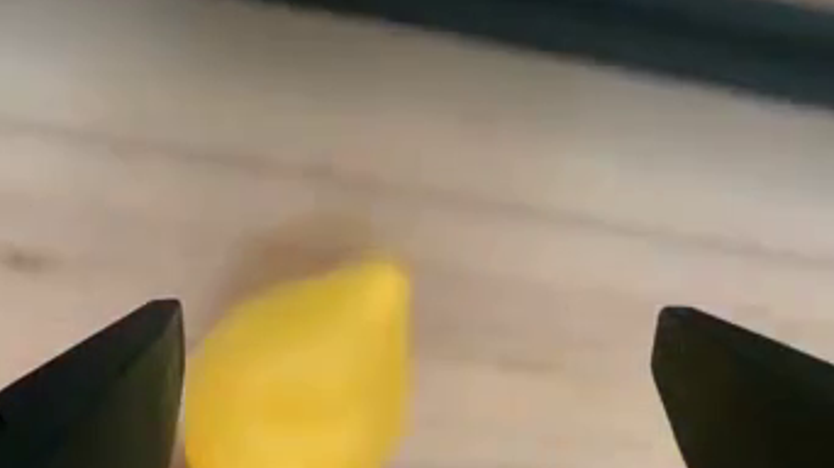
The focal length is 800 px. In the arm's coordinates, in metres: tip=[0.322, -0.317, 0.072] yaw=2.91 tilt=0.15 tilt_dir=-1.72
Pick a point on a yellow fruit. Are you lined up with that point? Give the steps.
Yellow fruit: at (301, 366)
Spot straight below the gripper: (388, 225)
Gap right in the picture ≈ -0.017 m
Gap up in the picture ≈ -0.018 m
Picture right, in the arm's axes = (cos(yaw), sin(yaw)) = (cos(2.91), sin(2.91)) = (-0.973, 0.230)
Picture up, in the arm's axes = (-sin(yaw), cos(yaw)) = (-0.230, -0.973)
Move = gap right · picture right + gap up · picture up = -0.017 · (-0.973, 0.230) + (-0.018) · (-0.230, -0.973) = (0.021, 0.014) m
Target = tip + move = (0.322, -0.317) + (0.021, 0.014) = (0.343, -0.303) m
Length of the move = √(0.021² + 0.014²) = 0.025 m
Lined up (within 0.02 m)? 0.025 ≥ 0.02, so no
